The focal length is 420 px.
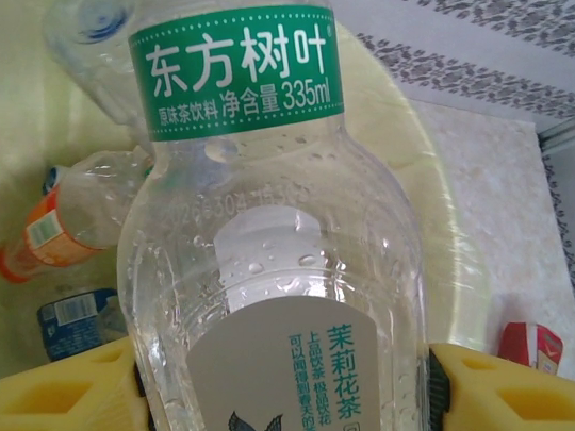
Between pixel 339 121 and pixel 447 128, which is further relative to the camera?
pixel 447 128

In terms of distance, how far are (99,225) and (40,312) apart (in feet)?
0.427

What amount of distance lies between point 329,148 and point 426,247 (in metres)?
0.164

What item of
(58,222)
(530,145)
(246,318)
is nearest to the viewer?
(246,318)

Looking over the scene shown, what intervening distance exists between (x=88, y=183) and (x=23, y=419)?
0.233 m

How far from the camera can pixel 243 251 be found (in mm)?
66

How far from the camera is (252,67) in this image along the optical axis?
0.215 ft

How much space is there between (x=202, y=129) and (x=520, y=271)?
0.722 metres

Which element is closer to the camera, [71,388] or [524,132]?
[71,388]

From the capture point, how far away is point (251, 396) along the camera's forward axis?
2.62 inches

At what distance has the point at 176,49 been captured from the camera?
0.065m

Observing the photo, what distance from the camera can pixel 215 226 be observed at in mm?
68

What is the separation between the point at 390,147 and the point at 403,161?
11 mm

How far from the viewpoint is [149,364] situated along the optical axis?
0.229 ft

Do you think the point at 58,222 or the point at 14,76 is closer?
the point at 14,76

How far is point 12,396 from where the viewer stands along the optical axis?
2.61 inches

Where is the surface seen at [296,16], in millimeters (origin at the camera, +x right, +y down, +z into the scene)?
(2, -33, 69)

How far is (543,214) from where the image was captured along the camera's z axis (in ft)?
2.393

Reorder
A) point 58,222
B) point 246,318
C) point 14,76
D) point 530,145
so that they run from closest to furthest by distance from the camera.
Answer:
point 246,318, point 14,76, point 58,222, point 530,145

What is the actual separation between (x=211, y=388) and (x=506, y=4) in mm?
552

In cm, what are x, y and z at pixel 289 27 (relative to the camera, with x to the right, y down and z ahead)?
(0.0, -3.1, 6.8)

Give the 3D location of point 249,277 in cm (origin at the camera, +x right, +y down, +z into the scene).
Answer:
(-0.6, 1.0, 6.6)

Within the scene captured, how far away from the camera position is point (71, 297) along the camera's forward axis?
0.345m
